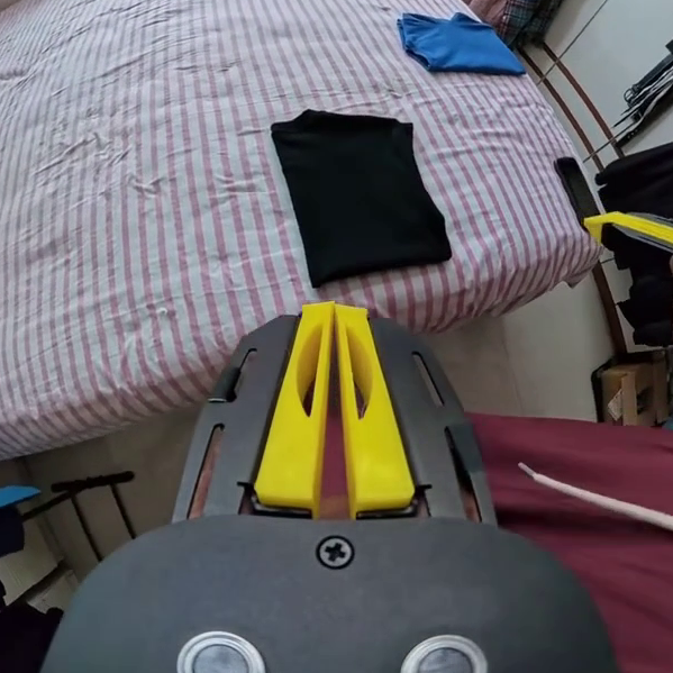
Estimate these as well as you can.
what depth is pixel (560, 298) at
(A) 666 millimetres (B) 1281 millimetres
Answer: (B)
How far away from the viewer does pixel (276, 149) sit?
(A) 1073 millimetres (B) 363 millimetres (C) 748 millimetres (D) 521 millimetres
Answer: (D)
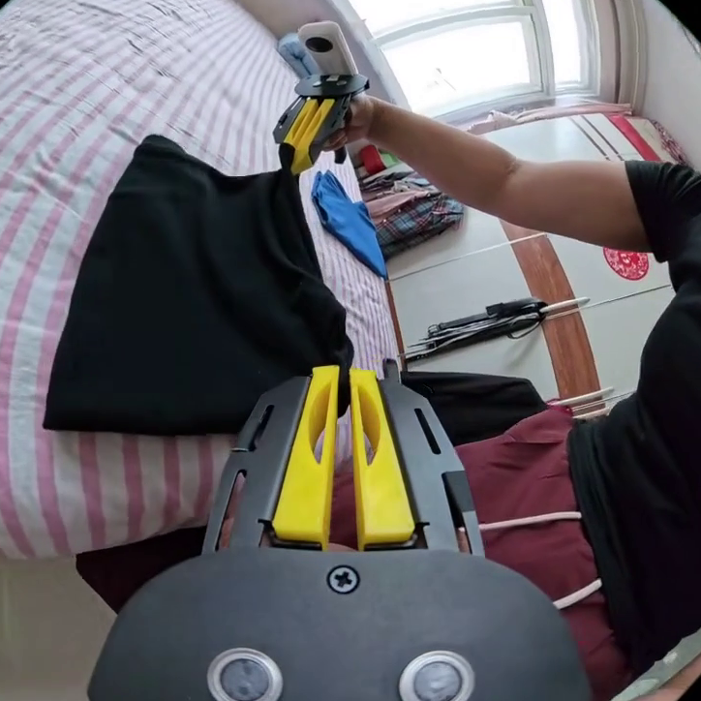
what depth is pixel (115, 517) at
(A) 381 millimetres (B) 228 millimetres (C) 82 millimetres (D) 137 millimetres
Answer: (D)
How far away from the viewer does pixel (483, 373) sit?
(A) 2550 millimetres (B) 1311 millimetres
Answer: (B)
